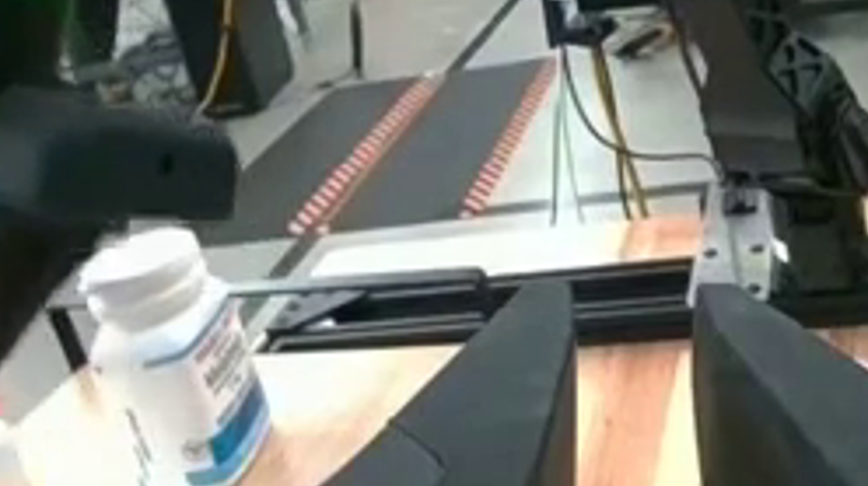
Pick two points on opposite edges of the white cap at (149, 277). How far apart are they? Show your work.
Actual size ≈ 4.0 cm
Edges: (88, 304), (200, 255)
Size in the image = √((200 - 88)² + (304 - 255)²) = 122 px
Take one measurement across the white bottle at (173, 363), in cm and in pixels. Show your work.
Actual size ≈ 4.8 cm
Edges: (106, 392), (242, 335)
Size in the image = √((242 - 106)² + (392 - 335)²) = 147 px
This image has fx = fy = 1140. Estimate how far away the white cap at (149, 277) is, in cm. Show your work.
Distance from the camera = focal length × actual size / size in the image = 1140 × 4.0 / 122 = 37.4 cm
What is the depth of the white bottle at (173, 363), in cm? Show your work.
Distance from the camera = focal length × actual size / size in the image = 1140 × 4.8 / 147 = 37.2 cm
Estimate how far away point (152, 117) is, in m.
0.283
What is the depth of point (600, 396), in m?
0.659
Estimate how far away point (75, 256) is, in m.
0.322
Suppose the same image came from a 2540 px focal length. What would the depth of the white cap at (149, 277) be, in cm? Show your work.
Distance from the camera = focal length × actual size / size in the image = 2540 × 4.0 / 122 = 83.3 cm
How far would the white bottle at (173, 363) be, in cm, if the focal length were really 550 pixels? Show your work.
Distance from the camera = focal length × actual size / size in the image = 550 × 4.8 / 147 = 18.0 cm
